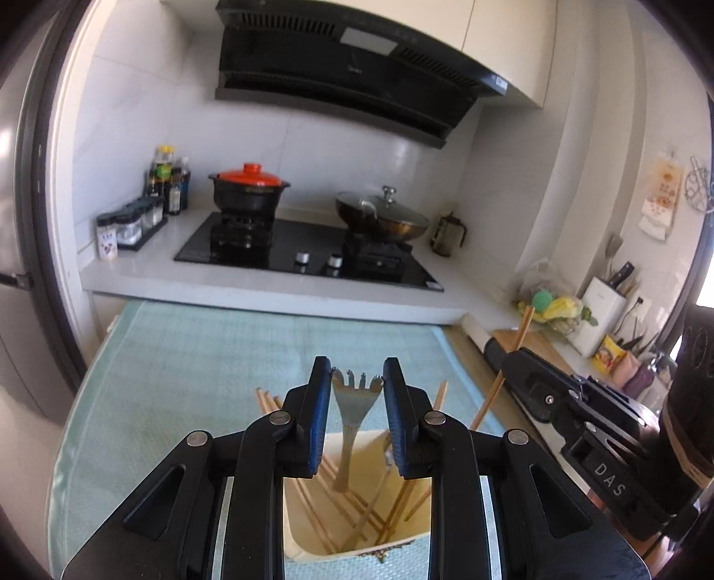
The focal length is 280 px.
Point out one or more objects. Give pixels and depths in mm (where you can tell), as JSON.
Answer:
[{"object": "pale green mat", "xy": [201, 357], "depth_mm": 430}, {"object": "cream utensil holder", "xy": [313, 542]}]

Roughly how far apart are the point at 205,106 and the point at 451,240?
1.143m

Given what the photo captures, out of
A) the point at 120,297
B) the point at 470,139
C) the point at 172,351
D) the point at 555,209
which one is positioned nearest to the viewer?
the point at 172,351

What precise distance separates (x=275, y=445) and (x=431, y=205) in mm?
1239

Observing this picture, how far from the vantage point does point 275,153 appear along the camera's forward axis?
2.993ft

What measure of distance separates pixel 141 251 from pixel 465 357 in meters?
0.881

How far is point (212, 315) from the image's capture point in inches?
20.80

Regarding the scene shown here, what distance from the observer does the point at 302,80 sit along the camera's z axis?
678 mm

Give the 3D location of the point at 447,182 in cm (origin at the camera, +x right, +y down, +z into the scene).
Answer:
(41.7, -50.9, 111.7)

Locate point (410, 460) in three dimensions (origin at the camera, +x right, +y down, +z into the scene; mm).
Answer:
(15, 45, 64)

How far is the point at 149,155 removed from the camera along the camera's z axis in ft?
2.150

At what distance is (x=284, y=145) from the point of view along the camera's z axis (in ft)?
2.962

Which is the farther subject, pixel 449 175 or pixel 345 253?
pixel 449 175

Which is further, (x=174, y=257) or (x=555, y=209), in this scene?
(x=555, y=209)

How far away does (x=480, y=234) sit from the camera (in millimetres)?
996

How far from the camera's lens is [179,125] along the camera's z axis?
730 millimetres

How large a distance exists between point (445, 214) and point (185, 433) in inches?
47.96

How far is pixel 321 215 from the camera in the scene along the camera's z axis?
107.6 centimetres
